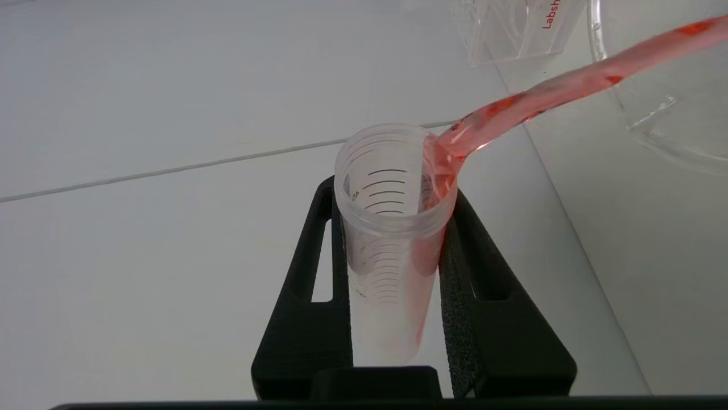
<question>Please verify whether the lens is less than 72cm from the spot at column 301, row 184. Return a boolean.</question>
<answer>True</answer>
<question>Are the camera and the spot at column 36, row 157 more than 30cm apart? Return a boolean.</question>
<answer>True</answer>
<question>Camera distance of the spot at column 147, row 348?</question>
<answer>32.4cm.</answer>
<question>The spot at column 82, row 236 is how far from the camera?</question>
<answer>37.8cm.</answer>
<question>Which is closer to where the photo was taken from, the spot at column 145, row 255 or the spot at column 302, row 52?</question>
<answer>The spot at column 145, row 255.</answer>
<question>The spot at column 259, row 37 is how far from the camera?</question>
<answer>46.9cm.</answer>
<question>Please estimate how far the spot at column 82, row 236 lies from the spot at column 36, row 157.</question>
<answer>13.5cm.</answer>
